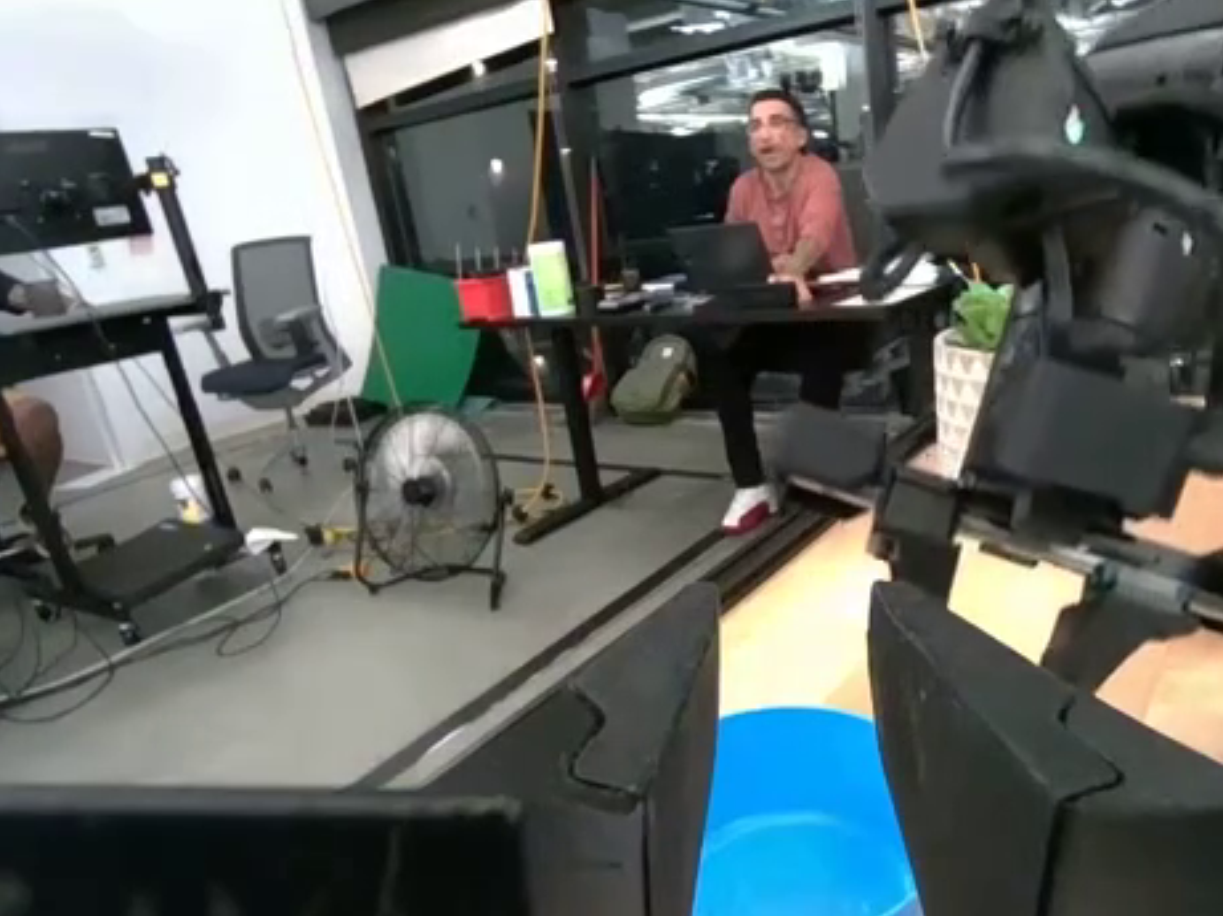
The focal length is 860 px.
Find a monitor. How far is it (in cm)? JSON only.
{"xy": [33, 189], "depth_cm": 261.1}
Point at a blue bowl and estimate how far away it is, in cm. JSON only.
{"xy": [805, 880], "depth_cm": 32.8}
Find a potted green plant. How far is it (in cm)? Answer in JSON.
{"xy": [964, 349], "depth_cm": 59.7}
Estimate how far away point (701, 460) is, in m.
3.439
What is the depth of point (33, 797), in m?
0.034
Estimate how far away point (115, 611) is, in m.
2.512
